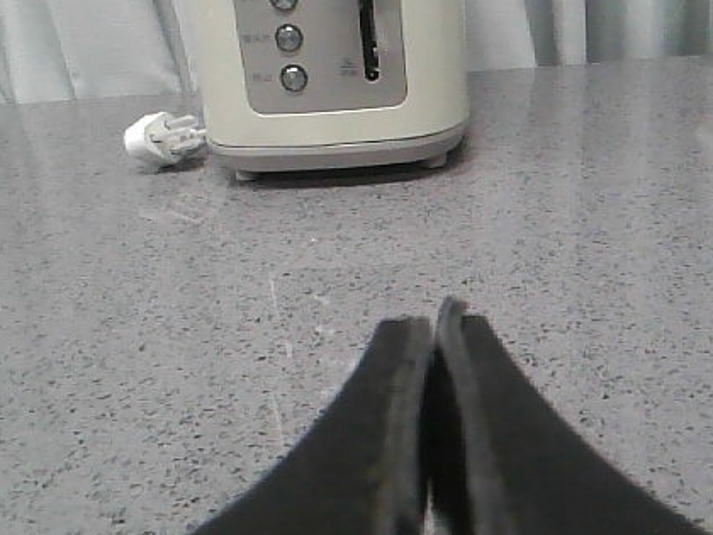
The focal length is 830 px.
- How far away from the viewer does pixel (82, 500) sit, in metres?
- That's 0.252 m.
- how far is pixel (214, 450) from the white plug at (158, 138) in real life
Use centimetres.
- I'd say 27.1 cm.
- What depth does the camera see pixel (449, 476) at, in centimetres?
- Roughly 9.7 cm from the viewpoint.
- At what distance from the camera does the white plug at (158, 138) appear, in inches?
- Roughly 19.3 in from the viewpoint.
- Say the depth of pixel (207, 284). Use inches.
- 14.3 in or so.
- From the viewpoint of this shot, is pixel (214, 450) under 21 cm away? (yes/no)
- No
